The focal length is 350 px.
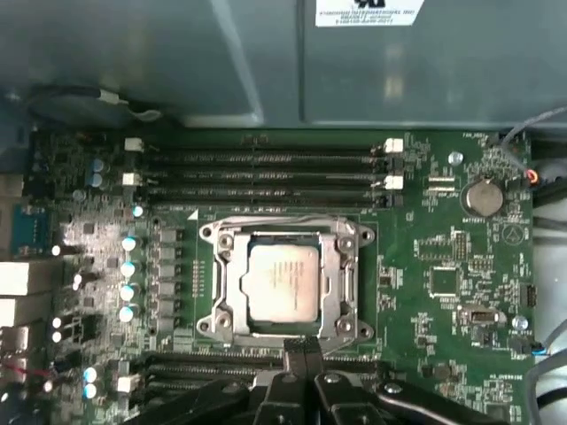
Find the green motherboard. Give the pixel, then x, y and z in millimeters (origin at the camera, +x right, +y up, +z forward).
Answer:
[443, 266], at (94, -29, 203)

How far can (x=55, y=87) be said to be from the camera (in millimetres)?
159

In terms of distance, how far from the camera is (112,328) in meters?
0.21

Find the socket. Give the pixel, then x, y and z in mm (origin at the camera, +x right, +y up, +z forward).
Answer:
[341,266], at (34, -29, 202)

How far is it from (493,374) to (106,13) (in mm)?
251

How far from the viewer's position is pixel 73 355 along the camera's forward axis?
206 millimetres

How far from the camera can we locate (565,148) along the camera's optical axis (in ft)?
0.71

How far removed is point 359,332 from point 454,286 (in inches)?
2.40

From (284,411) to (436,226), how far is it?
154 millimetres

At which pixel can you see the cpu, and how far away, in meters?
(282,282), 0.199 meters

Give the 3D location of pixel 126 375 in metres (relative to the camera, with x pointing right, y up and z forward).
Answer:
(-0.086, -0.089, 0.194)

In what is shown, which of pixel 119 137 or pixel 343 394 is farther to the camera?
pixel 119 137

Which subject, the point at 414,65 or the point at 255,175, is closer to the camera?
the point at 414,65

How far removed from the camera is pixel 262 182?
0.686 ft

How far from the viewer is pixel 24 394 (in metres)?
0.20

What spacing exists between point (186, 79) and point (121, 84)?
0.03m

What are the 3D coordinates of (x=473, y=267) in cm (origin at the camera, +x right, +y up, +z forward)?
(11.1, -3.0, 20.2)

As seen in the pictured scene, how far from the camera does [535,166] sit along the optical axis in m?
0.22

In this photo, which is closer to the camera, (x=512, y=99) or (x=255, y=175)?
(x=512, y=99)

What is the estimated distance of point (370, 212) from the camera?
20.7 cm
